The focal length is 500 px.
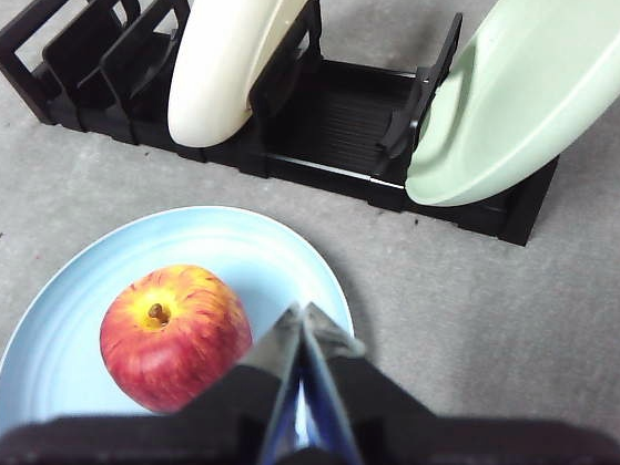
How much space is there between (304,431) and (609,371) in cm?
17.3

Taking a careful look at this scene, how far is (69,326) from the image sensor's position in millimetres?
310

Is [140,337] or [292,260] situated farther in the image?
[292,260]

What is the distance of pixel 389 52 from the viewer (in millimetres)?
422

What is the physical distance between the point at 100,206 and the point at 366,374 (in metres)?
0.326

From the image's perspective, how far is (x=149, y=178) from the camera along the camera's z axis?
37.9 cm

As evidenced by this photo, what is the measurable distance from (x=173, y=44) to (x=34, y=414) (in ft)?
0.978

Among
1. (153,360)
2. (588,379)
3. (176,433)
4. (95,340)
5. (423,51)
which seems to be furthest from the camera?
(423,51)

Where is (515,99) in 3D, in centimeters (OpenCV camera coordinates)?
(12.0, -7.9, 29.5)

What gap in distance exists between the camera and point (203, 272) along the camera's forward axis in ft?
0.827

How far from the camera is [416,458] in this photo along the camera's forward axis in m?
0.054

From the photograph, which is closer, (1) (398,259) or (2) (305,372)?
(2) (305,372)

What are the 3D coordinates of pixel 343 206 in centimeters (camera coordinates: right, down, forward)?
(2.3, -1.8, 34.3)

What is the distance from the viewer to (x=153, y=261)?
0.329 meters

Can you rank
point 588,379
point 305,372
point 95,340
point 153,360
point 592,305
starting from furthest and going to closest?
point 95,340, point 592,305, point 588,379, point 153,360, point 305,372

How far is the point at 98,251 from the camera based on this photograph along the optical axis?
1.047 ft

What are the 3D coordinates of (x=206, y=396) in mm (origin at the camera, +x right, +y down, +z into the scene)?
(-17, 28, 84)

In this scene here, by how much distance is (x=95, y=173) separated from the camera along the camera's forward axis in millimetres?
388

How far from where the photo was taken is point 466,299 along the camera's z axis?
29.4cm

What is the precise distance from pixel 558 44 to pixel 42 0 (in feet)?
1.226

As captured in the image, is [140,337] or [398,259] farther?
[398,259]

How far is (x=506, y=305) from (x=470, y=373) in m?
0.046

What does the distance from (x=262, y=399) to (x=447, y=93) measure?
320mm
